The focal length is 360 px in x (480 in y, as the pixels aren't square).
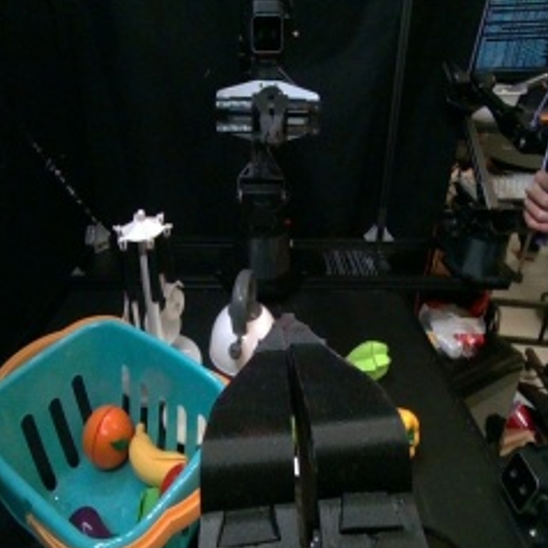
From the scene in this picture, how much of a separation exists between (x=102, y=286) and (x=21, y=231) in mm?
173

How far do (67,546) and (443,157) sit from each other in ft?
3.370

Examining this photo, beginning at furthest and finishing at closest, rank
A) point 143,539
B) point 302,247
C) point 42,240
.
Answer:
point 302,247
point 42,240
point 143,539

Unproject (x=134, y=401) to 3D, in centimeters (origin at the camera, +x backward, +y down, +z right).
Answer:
(-45.2, 12.1, -17.5)

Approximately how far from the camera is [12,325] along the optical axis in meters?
0.606

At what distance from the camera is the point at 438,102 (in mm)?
924

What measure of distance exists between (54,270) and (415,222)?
3.006 feet

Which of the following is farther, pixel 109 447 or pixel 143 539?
pixel 109 447

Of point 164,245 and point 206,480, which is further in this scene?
point 164,245

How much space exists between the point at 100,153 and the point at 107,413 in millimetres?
592

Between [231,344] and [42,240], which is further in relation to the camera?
[42,240]

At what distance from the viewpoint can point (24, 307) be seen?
63.4cm

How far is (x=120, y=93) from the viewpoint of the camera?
0.826 m

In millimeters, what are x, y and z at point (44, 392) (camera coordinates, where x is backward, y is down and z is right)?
(-401, 100, -256)

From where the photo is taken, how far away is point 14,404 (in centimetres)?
37.2

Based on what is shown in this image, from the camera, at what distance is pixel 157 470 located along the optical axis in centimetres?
40.7

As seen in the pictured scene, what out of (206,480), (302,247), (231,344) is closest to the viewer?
(206,480)

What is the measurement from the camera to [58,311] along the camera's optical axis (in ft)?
2.312

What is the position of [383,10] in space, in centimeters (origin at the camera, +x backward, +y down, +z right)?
(-83.1, -45.7, 25.3)

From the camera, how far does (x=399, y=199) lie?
3.303 feet

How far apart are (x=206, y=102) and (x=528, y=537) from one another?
2.724 feet

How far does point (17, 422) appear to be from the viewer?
0.376 m

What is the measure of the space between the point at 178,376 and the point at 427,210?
0.867 meters
